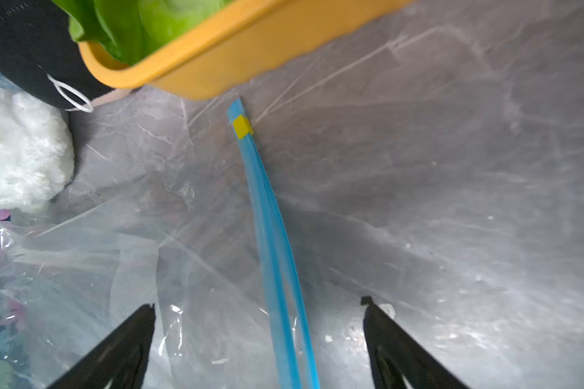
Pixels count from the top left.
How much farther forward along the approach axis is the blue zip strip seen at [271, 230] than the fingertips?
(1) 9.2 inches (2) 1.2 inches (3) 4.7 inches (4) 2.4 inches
(4) 2.4 inches
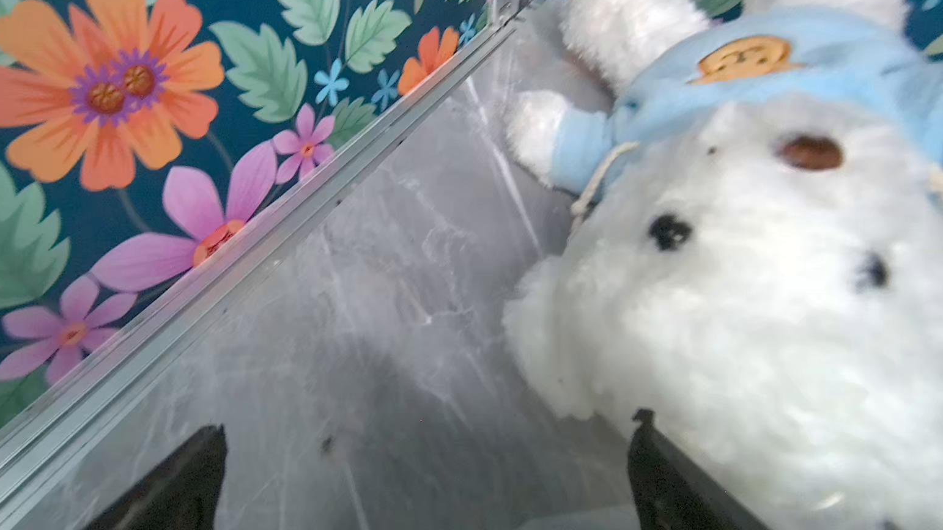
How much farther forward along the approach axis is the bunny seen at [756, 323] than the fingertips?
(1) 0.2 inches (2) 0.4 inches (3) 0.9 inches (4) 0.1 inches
(3) 0.9 inches
